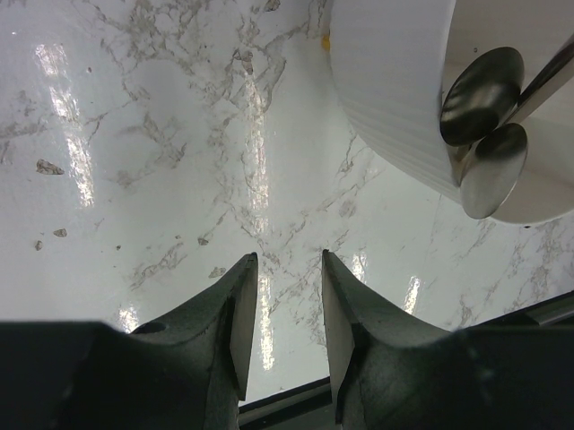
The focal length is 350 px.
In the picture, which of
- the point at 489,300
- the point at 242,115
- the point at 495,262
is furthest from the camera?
the point at 489,300

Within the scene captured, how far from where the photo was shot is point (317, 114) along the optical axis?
0.195 m

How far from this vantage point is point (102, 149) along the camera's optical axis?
0.534 feet

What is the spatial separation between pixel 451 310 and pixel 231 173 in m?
0.263

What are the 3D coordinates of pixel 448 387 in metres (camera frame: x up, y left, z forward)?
(-0.019, -0.017, 0.039)

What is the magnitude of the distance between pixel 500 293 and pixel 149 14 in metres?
0.383

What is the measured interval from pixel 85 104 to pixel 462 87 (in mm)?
149

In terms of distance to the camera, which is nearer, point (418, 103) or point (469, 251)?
point (418, 103)

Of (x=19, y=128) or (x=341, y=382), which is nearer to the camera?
(x=341, y=382)

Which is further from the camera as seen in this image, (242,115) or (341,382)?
(242,115)

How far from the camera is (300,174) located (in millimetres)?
208

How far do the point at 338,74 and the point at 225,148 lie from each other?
2.68 inches

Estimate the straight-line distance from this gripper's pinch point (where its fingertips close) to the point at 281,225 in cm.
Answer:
7.2

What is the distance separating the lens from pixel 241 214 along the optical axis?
206 millimetres

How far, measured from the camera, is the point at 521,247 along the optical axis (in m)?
0.334

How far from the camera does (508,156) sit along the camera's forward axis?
100 millimetres

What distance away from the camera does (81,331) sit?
0.033 meters

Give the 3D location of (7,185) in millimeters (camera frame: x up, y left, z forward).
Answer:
(14, 127, 155)

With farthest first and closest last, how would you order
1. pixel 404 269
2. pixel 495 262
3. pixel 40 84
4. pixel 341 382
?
pixel 495 262 → pixel 404 269 → pixel 40 84 → pixel 341 382

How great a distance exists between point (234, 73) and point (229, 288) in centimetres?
11.3

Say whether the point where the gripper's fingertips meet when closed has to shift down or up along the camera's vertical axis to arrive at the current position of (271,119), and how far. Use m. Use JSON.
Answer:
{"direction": "up", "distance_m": 0.070}

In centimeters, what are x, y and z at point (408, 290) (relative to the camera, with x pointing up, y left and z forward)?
(-6.3, -9.9, 29.9)

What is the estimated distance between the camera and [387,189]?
0.239 m

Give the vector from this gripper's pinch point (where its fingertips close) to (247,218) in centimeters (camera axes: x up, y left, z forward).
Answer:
(1.8, 2.5, 5.9)

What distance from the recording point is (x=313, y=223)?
8.98 inches

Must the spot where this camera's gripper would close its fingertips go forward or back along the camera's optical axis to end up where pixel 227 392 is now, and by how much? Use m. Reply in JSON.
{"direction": "back", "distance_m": 0.072}

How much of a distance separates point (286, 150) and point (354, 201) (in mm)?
62
